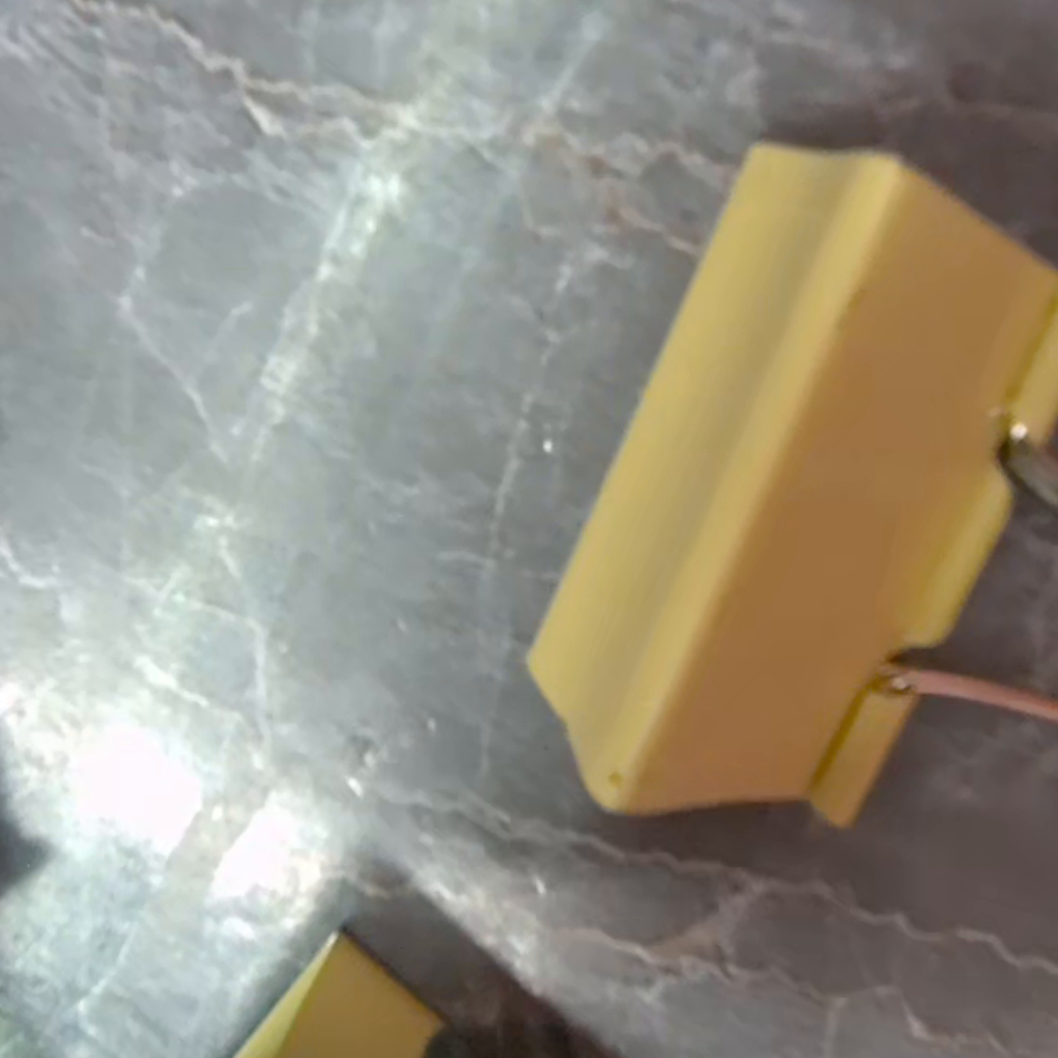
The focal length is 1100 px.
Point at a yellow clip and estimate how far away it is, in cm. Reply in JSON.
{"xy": [797, 512], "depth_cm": 8.7}
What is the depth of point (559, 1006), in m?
0.12
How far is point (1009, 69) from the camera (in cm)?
9.6
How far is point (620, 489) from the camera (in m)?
0.10
